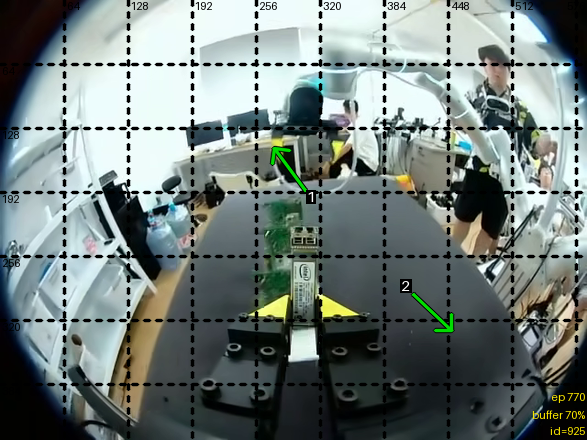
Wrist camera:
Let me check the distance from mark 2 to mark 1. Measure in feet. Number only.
1.4
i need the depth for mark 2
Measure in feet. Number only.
0.7
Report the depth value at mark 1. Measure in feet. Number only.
1.0
